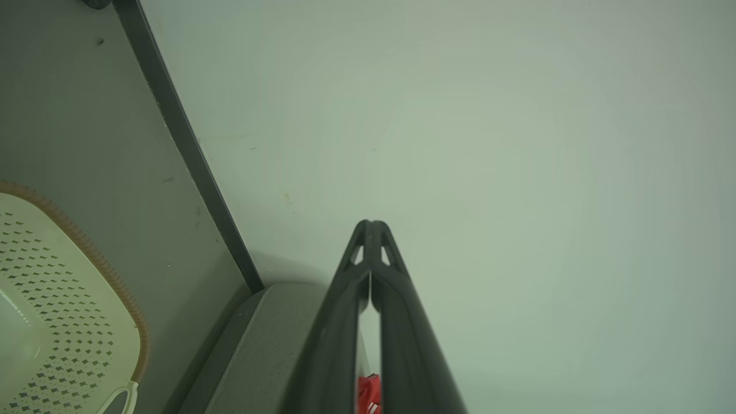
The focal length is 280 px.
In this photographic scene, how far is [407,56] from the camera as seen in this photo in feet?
1.546

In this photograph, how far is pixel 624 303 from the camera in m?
0.712

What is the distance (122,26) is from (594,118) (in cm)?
88.6

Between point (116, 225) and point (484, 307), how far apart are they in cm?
88.1

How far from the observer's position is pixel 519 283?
2.388 feet

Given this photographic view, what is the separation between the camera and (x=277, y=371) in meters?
0.573

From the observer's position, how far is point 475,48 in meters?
0.454

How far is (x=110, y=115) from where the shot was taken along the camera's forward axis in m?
0.467

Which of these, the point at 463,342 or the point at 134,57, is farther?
the point at 463,342

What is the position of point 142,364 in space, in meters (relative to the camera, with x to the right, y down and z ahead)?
(-0.309, 0.196, 0.357)

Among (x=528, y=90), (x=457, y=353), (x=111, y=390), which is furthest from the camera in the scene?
(x=457, y=353)

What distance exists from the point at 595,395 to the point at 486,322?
607 mm

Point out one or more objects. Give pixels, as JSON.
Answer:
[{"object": "basket", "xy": [64, 299]}]

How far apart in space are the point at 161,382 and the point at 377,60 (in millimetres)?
768

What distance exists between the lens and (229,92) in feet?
1.772

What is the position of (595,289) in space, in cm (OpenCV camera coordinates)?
(58.1, 18.1, 69.9)

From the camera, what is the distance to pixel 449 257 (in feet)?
2.334

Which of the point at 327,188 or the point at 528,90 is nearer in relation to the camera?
the point at 528,90
